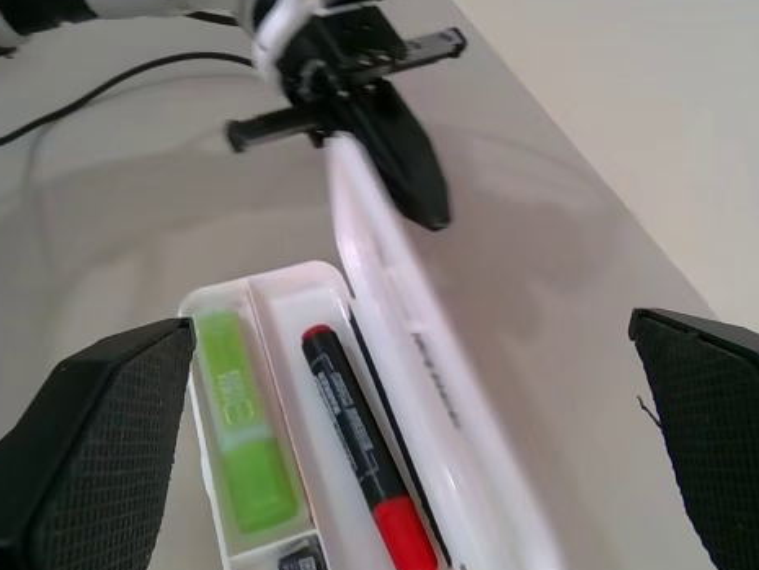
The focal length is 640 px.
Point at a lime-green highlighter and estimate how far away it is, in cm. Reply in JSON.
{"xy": [261, 494], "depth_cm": 26.4}
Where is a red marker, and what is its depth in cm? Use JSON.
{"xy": [399, 525], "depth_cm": 24.8}
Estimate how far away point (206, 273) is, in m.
0.351
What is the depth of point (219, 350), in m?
0.307
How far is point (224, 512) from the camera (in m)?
0.272
